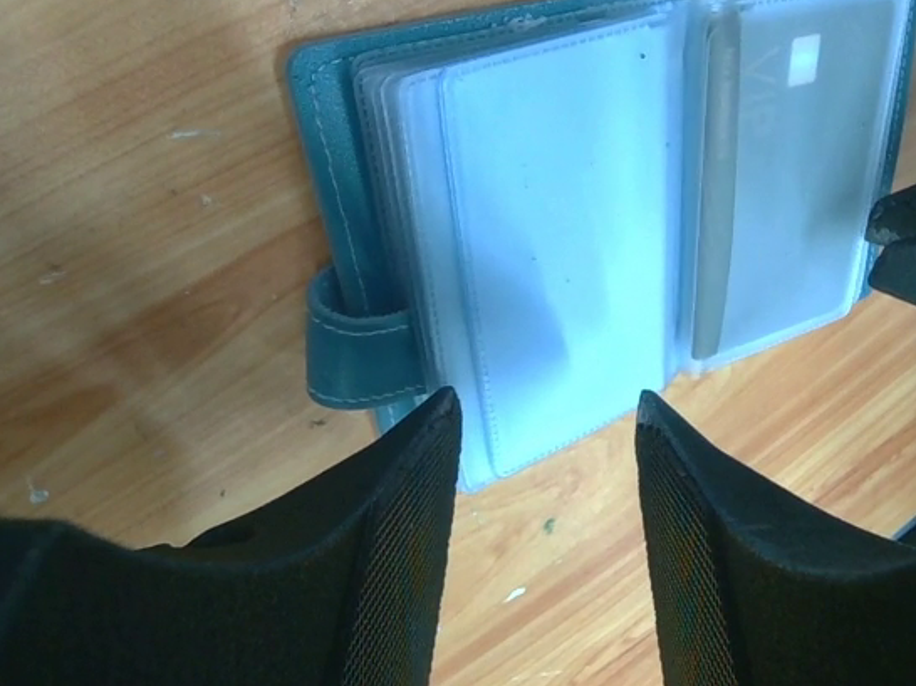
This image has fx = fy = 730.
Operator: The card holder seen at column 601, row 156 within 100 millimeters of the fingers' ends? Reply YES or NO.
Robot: YES.
